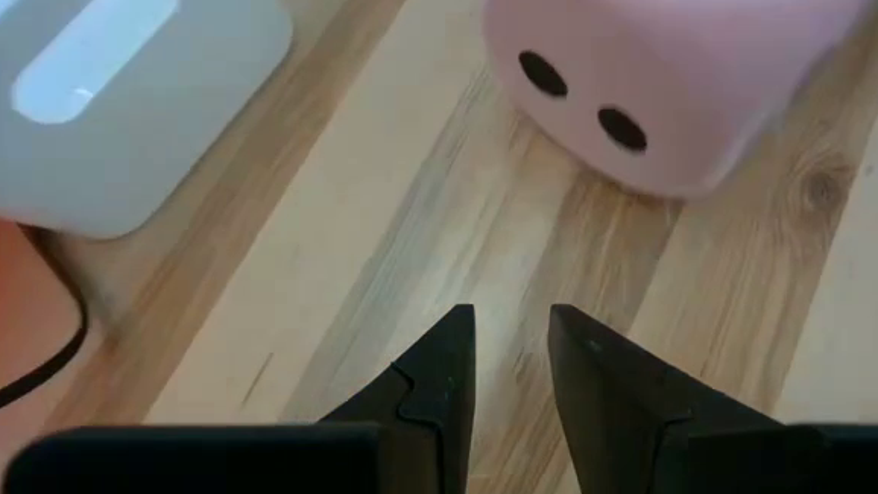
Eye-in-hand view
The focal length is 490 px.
1. How deep is the die near (653, 55) relative to the fingertips, in the gripper's pointing direction? Answer in centimeters. Leave out the unit.
1.6
2. Left/right offset of the die near (653, 55) with respect to the end effector? Answer in centimeters.
2.9 to the right
3. In the wrist cam view, is the die near (653, 55) up or down from where the gripper points, and by how much? Answer in centimeters.
5.7 up
